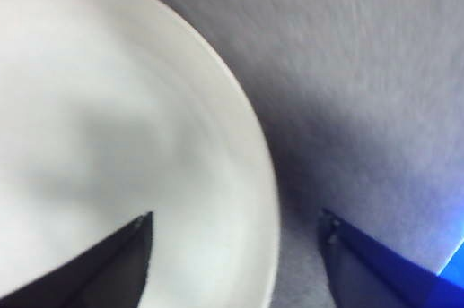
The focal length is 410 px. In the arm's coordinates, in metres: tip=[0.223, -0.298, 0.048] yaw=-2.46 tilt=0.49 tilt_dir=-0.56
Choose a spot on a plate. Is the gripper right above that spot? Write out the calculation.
Plate: at (95, 115)
Going straight down, the gripper lands at: (247, 217)
Offset right in the picture ≈ -0.064 m
Offset up in the picture ≈ 0.042 m
Picture right, in the arm's axes = (cos(yaw), sin(yaw)) = (cos(-2.46), sin(-2.46)) = (-0.777, -0.630)
Picture up, in the arm's axes = (-sin(yaw), cos(yaw)) = (0.630, -0.777)
Move = offset right * picture right + offset up * picture up = -0.064 * (-0.777, -0.630) + 0.042 * (0.630, -0.777) = (0.076, 0.008) m
Goal = tip + move = (0.223, -0.298) + (0.076, 0.008) = (0.299, -0.290) m
Distance to move = sqrt(0.076^2 + 0.008^2) = 0.076 m
Lined up (within 0.02 m)? 0.076 >= 0.02, so no
